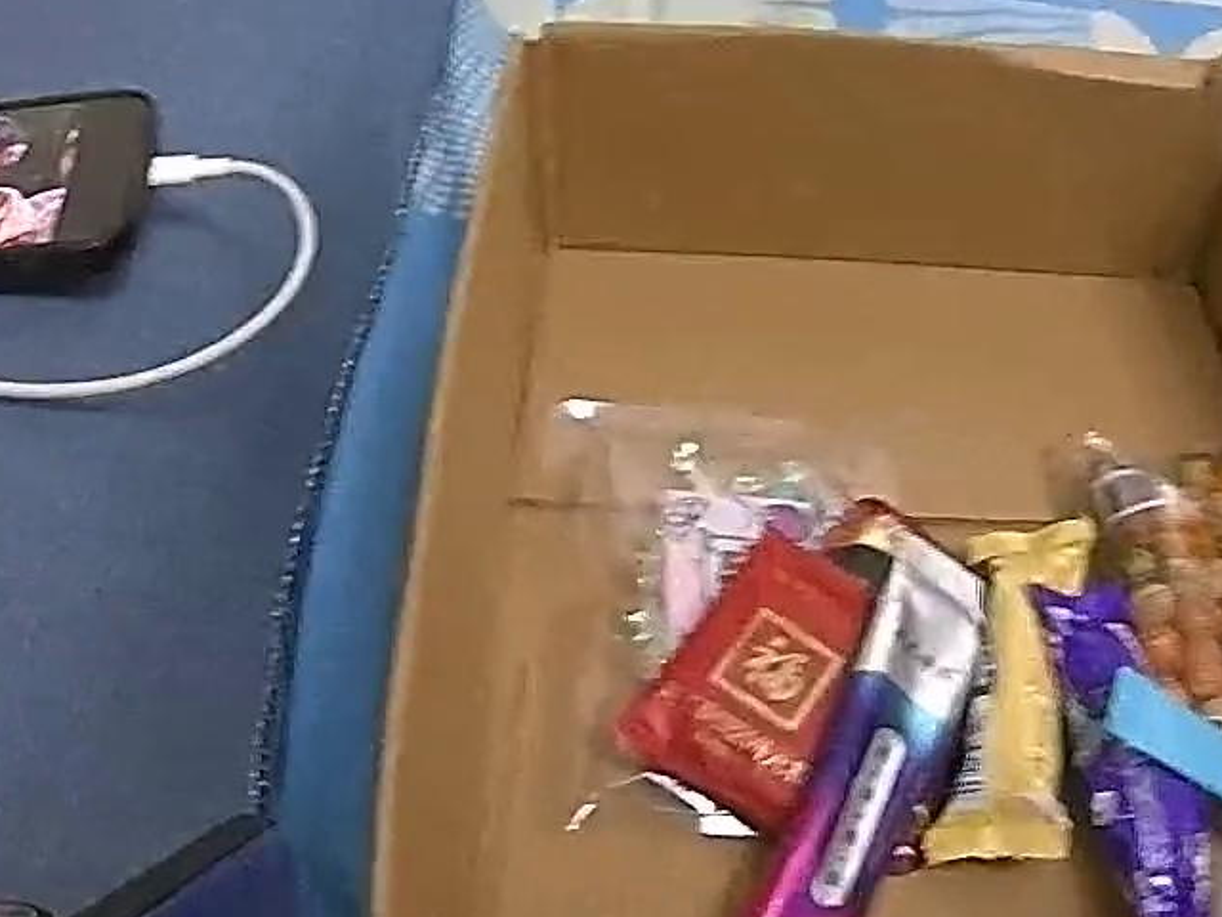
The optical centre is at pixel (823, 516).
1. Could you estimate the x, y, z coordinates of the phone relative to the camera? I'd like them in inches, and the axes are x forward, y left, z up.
(13.9, 8.3, 3.3)
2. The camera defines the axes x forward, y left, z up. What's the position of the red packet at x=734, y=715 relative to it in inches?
(15.5, 0.5, -2.5)
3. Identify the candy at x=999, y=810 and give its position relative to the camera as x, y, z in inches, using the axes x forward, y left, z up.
(15.2, -2.4, -3.5)
